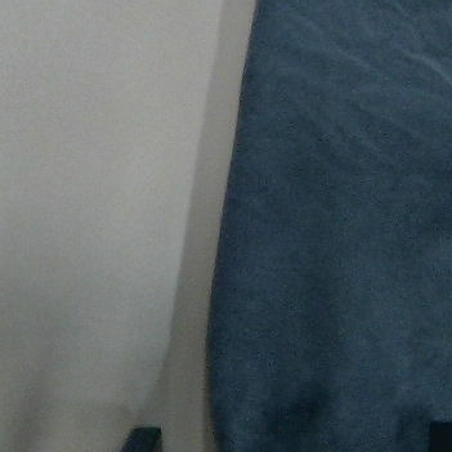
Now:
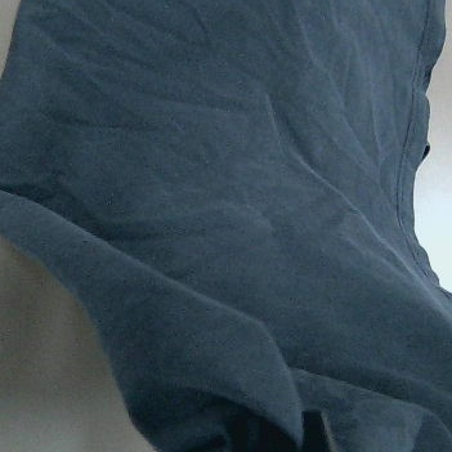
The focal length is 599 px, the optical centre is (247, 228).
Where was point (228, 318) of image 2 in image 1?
moved
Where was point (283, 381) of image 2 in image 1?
moved
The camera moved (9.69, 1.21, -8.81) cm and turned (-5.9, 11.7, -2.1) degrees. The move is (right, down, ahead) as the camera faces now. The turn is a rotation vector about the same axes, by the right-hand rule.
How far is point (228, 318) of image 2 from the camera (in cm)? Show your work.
Match in image 1: it moved, so can't triangulate
Depth ≈ 17.5 cm
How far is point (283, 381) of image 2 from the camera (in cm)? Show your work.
Match in image 1: it moved, so can't triangulate
Depth ≈ 15.6 cm
